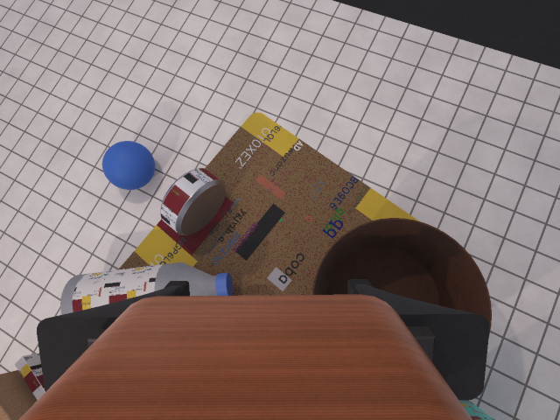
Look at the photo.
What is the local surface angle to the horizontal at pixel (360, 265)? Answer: 0°
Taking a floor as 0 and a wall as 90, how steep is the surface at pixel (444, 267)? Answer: 83°
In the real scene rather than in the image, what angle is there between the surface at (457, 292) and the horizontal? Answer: 83°
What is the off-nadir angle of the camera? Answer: 16°
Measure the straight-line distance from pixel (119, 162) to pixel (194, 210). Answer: 5 in
